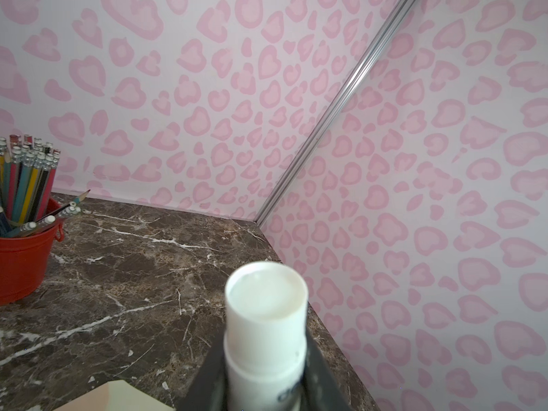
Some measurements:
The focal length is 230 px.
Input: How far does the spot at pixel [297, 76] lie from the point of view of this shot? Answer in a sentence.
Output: That's 676 mm.
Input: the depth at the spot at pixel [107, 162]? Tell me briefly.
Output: Around 516 mm.
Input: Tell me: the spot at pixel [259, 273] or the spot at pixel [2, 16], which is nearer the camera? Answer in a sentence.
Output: The spot at pixel [259, 273] is nearer the lens.
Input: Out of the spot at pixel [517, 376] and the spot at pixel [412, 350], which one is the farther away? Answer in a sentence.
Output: The spot at pixel [412, 350] is further away.
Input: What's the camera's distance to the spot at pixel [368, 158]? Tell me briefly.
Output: Approximately 737 mm.
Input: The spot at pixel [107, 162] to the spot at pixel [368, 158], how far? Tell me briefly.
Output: About 720 mm.
